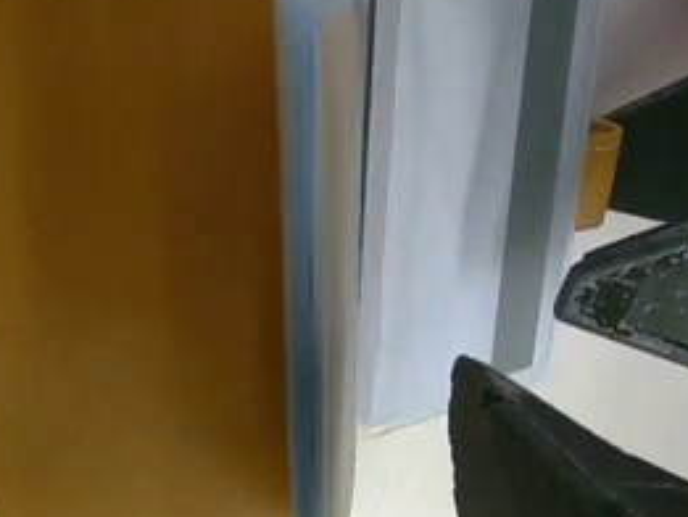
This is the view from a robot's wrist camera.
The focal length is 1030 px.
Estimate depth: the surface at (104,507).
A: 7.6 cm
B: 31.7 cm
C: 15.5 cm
C
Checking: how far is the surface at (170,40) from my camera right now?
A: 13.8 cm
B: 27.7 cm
A
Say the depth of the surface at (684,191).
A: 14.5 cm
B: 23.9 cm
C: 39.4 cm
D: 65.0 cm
B
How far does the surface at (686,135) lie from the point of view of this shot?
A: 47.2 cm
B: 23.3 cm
B
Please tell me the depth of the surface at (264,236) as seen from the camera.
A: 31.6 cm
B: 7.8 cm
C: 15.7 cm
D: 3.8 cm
C
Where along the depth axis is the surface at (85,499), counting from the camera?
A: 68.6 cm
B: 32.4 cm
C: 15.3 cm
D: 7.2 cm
C
